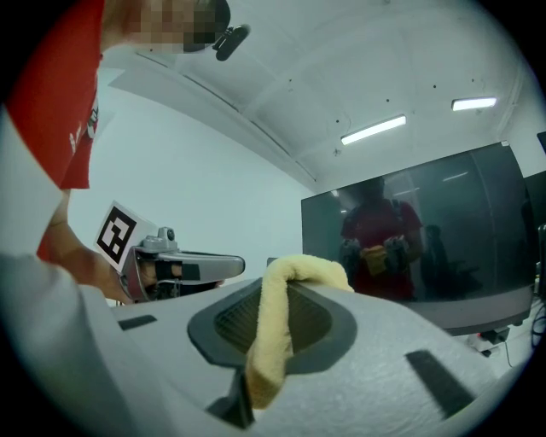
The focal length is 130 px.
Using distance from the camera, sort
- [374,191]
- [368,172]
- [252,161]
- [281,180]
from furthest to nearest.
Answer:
[368,172], [281,180], [252,161], [374,191]

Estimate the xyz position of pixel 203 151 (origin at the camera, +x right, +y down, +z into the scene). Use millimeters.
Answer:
(-846, -770, 1354)

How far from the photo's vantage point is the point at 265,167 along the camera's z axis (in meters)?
2.12

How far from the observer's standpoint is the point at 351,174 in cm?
315.5

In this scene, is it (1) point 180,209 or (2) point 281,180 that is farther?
(2) point 281,180

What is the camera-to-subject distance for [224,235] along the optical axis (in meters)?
1.38

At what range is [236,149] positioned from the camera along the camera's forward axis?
1742mm

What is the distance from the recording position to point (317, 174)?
387.4 centimetres

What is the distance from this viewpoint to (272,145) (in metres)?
2.67

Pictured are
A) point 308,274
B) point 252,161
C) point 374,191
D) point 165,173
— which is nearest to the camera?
point 308,274

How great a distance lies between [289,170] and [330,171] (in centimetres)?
145.9

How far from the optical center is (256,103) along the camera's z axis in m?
1.87

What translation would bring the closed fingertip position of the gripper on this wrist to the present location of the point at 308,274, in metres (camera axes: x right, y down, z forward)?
(0.032, -0.011, -0.021)

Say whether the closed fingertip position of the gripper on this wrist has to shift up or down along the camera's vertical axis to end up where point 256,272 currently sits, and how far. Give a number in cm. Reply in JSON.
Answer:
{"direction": "down", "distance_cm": 69.5}

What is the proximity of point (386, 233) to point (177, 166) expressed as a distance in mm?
1627

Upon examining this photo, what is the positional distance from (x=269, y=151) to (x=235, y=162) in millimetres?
1261

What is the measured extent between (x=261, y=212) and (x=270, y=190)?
1.432 feet

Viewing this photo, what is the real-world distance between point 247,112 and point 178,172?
1.85 m

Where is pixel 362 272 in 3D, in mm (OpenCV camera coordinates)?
(221, 144, 268)

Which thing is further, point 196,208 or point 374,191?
point 196,208

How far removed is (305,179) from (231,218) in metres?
2.75

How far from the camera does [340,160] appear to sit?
10.262 feet

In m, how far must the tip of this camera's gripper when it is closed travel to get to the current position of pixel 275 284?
0.02

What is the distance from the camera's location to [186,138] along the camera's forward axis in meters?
1.21

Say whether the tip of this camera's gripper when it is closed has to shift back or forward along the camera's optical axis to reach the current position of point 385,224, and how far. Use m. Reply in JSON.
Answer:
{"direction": "forward", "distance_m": 0.138}

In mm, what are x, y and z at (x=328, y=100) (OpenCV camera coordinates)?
(987, -2075, 1758)

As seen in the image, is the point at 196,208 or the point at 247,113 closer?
the point at 196,208
